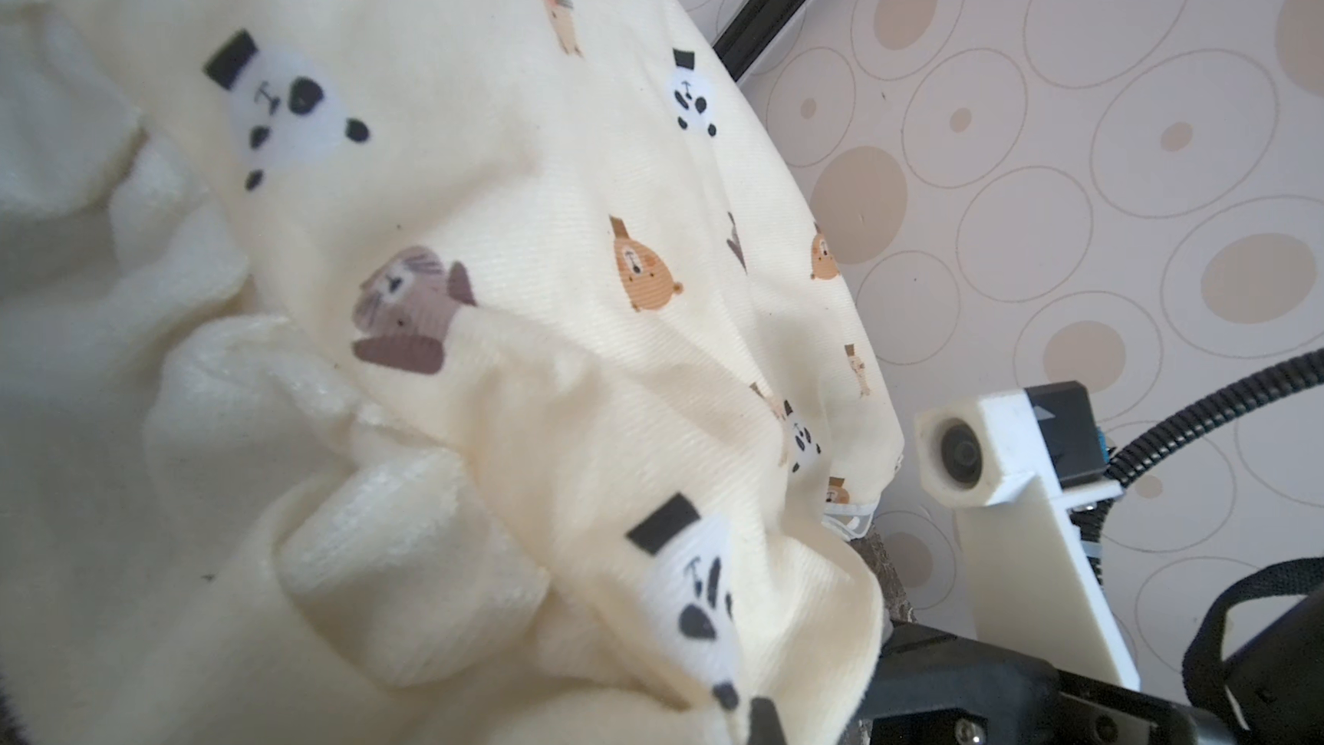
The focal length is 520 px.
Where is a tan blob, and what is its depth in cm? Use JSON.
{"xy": [1257, 281], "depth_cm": 37.3}
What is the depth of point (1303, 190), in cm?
35.1
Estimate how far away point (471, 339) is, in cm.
9.9
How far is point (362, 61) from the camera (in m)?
0.122
